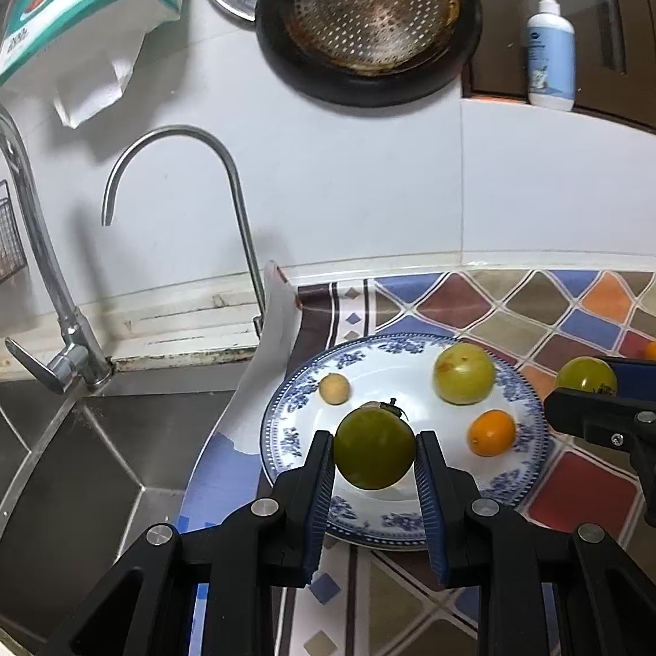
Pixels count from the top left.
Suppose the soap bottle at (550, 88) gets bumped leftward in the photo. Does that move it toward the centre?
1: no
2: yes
2
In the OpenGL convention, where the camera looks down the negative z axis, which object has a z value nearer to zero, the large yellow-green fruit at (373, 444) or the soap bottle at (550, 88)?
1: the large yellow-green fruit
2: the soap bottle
1
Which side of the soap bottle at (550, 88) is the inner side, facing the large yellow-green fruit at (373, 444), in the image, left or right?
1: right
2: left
2
